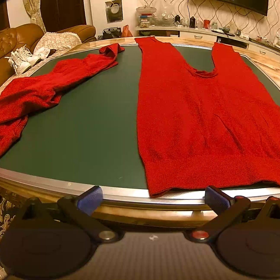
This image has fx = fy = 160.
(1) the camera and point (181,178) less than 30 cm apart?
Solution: Yes.
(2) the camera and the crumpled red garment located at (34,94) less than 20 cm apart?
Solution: No.
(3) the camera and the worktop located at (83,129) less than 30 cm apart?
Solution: Yes.
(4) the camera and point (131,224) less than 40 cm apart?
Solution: Yes.
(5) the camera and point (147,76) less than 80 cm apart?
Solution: Yes.
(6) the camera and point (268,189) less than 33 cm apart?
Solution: Yes.
